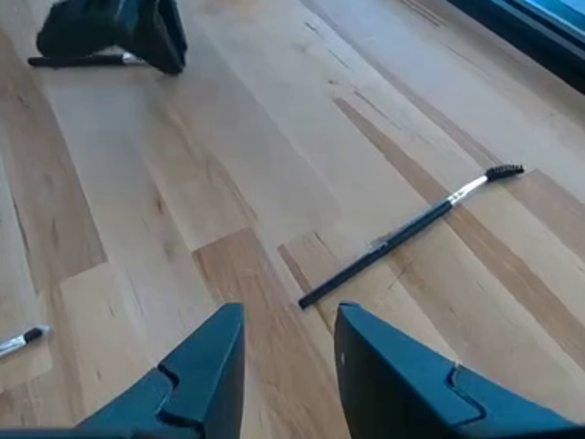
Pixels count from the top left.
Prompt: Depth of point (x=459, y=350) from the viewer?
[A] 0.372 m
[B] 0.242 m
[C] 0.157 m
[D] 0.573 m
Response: [B]

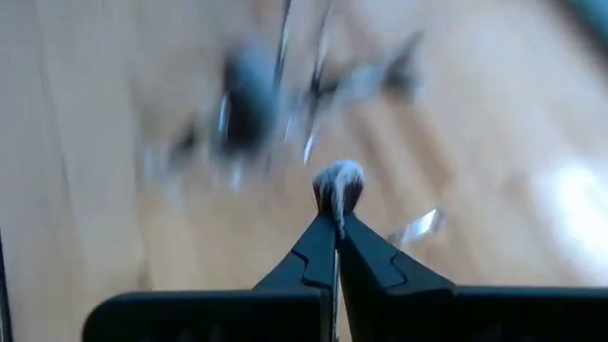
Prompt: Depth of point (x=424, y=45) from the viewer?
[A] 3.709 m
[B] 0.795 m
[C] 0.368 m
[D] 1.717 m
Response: [C]

